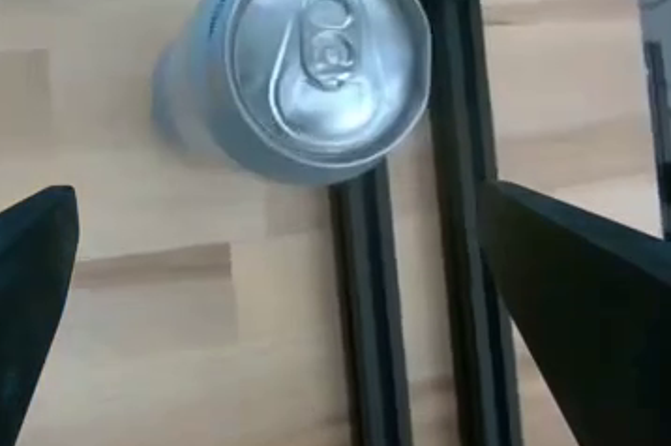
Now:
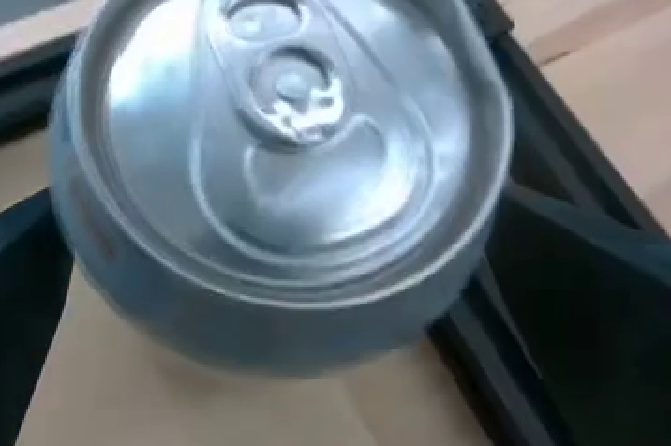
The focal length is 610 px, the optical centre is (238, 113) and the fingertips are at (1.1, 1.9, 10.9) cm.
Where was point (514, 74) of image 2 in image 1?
[465, 25]
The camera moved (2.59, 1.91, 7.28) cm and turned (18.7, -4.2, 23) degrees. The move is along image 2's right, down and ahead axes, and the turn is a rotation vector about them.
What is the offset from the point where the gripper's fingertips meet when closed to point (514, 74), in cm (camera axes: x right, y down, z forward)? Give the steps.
Match in image 1: (465, 25)
Lens distortion: small
With the camera's turn undone = (465, 25) rotated by (-18.7, 4.2, -23) degrees = (498, 128)
Shift in y = 128 - 74 = 54 px
Pixels from centre = 128 - 113 = 15 px
Depth = (focal length · move down - pixels from centre · move ahead) / shift = (610 · 1.91 - 15 · 7.28) / 54 = (1165.1 - 109.2) / 54 = 1055.9 / 54 = 19.6 cm
Right of the camera = (x - centre x) · depth / focal length = (514 - 238) · 19.6 / 610 = 8.9 cm
Down from the camera = (y - centre y) · depth / focal length = (74 - 113) · 19.6 / 610 = -1.3 cm
From the fingertips = (right, down, depth) - fingertips = (8.9, -1.3, 19.6) - (1.1, 1.9, 10.9) = (7.8, -3.2, 8.7) cm
Between the fingers? no
